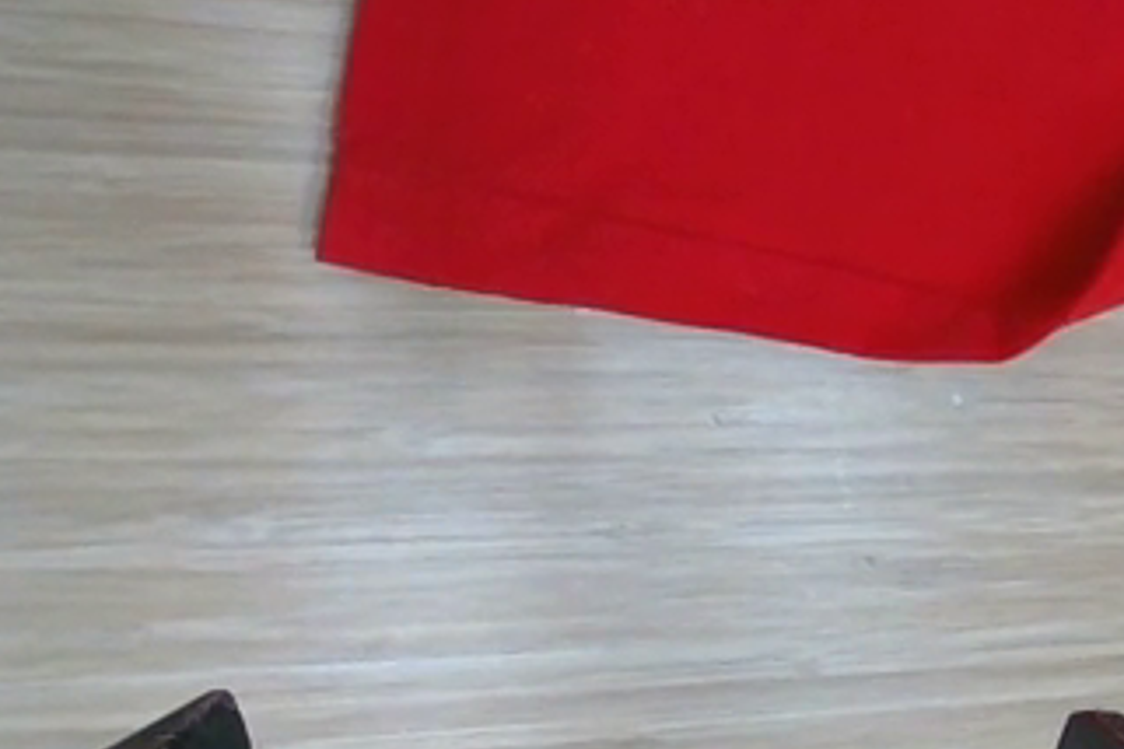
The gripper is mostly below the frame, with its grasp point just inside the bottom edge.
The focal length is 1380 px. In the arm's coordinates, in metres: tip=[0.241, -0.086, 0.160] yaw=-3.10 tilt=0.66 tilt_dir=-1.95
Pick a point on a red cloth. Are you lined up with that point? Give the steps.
Red cloth: pixel (873, 26)
Where the gripper would land if lowered vertically: (450, 442)
Offset right in the image ≈ 0.090 m
Offset up in the image ≈ 0.084 m
Image right, in the arm's axes = (cos(yaw), sin(yaw)) = (cos(-3.10), sin(-3.10)) = (-0.999, -0.042)
Image up, in the arm's axes = (-sin(yaw), cos(yaw)) = (0.042, -0.999)
Move = offset right × image right + offset up × image up = 0.090 × (-0.999, -0.042) + 0.084 × (0.042, -0.999) = (-0.086, -0.088) m
New position = tip + move = (0.241, -0.086) + (-0.086, -0.088) = (0.155, -0.174) m
Length of the move = √((-0.086)² + (-0.088)²) = 0.123 m
Lined up (within 0.02 m)? 0.123 ≥ 0.02, so no
